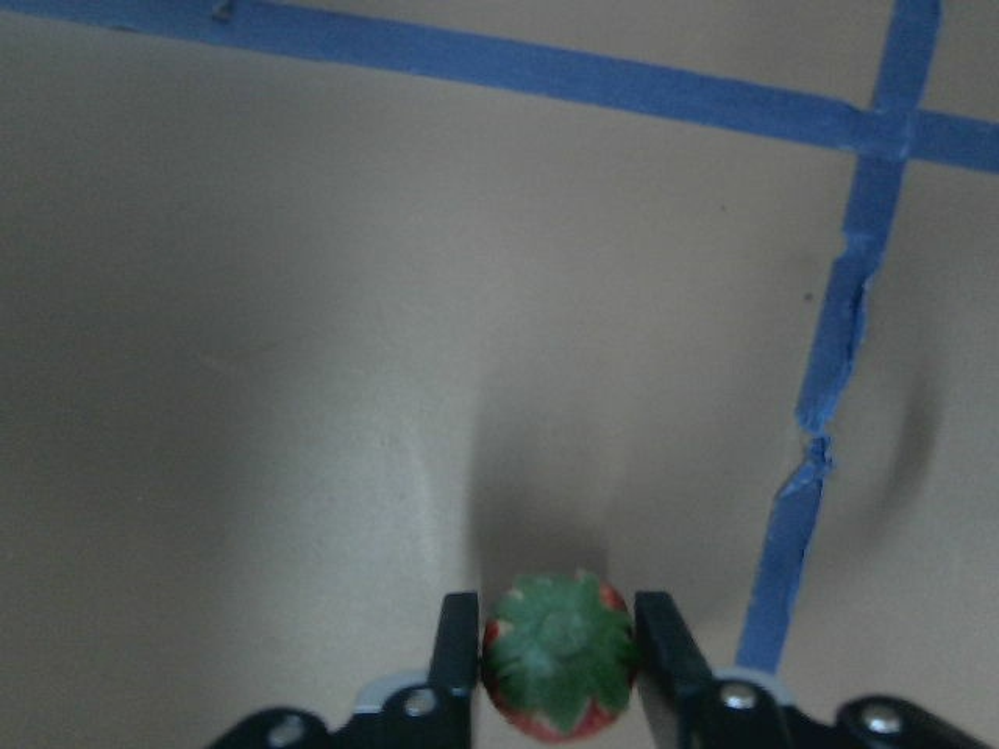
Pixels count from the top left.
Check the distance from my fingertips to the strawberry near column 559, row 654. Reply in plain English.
About 1.0in straight-line.
